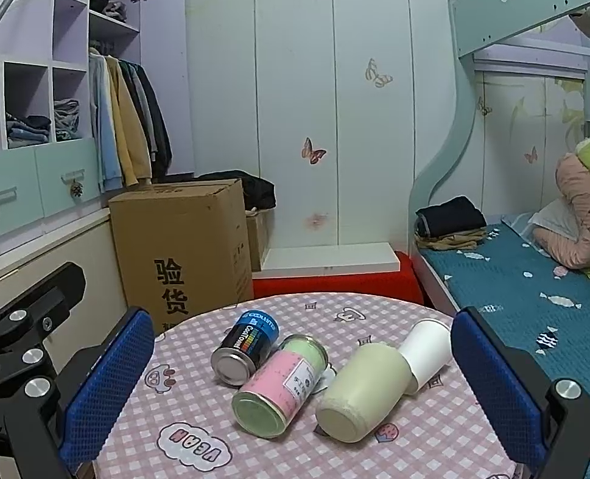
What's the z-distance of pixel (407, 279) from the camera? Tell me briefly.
The range from the camera to pixel (407, 279) is 161 cm.
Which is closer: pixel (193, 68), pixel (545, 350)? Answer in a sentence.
Looking at pixel (193, 68) and pixel (545, 350), what sits nearer the lens is pixel (545, 350).
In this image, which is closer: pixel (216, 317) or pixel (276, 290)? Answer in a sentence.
In this photo, of pixel (216, 317) and pixel (276, 290), the one closer to the camera is pixel (216, 317).
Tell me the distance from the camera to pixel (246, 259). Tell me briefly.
The distance from the camera to pixel (246, 259) is 152 cm.
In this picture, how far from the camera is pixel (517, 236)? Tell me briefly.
The camera is separated from pixel (517, 236) by 171 cm.
